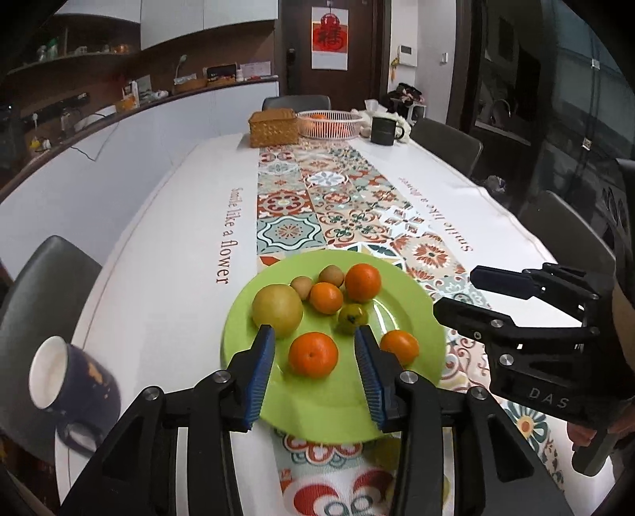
[INFO] the spot at pixel [439, 138] camera range: 27.5 inches
[INFO] range to the spot at pixel [491, 182]: 66.5 inches
[INFO] range to the spot at pixel [218, 165]: 23.4 inches
[INFO] the spot at pixel [298, 169] observed depth: 21.5 inches
[INFO] closer one (the spot at pixel [508, 341], the spot at pixel [242, 161]): the spot at pixel [508, 341]
[INFO] the spot at pixel [491, 182]–the spot at pixel [161, 111] distance: 108.6 inches
[INFO] distance from camera to the spot at pixel [161, 111]: 47.6 inches
[INFO] the spot at pixel [298, 169] / the spot at pixel [242, 161] distance: 7.0 inches
